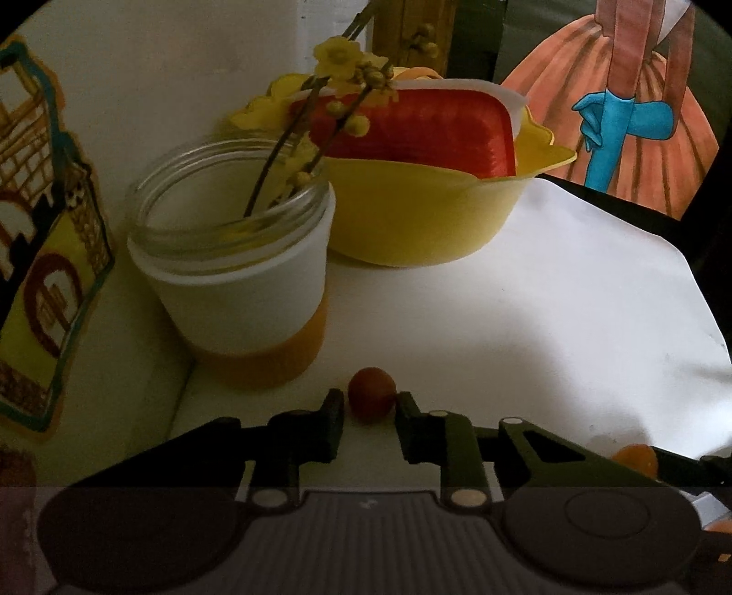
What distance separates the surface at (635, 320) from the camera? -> 0.222 meters from the camera.
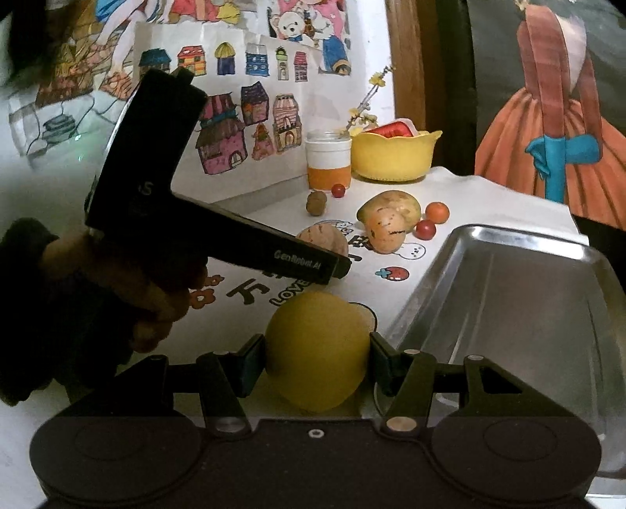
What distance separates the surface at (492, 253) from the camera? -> 0.284 meters from the camera.
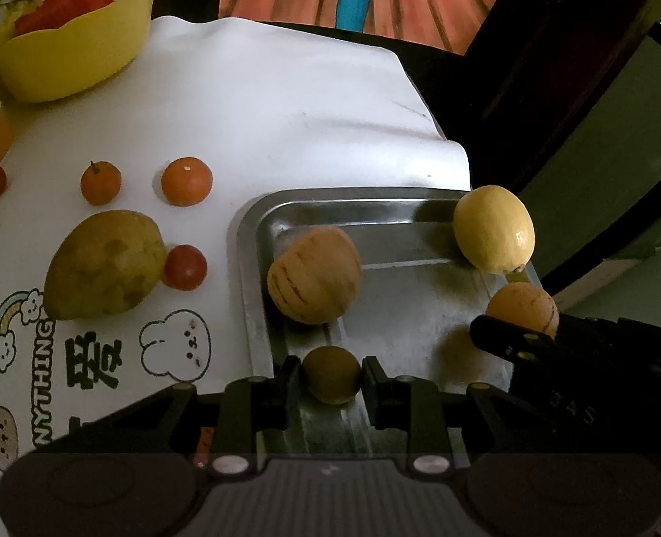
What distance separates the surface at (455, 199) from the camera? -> 0.243 meters from the camera.
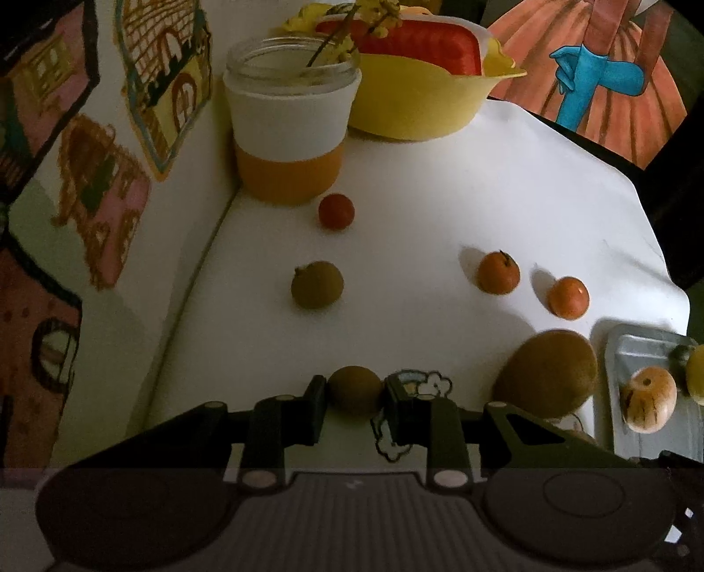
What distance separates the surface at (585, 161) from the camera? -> 0.335 meters from the camera.
